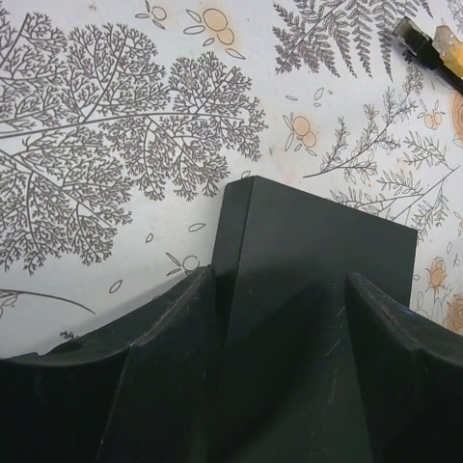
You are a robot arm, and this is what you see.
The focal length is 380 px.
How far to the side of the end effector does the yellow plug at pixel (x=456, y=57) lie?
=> 10.7cm right
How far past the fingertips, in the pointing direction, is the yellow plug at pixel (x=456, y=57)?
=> 15.1cm
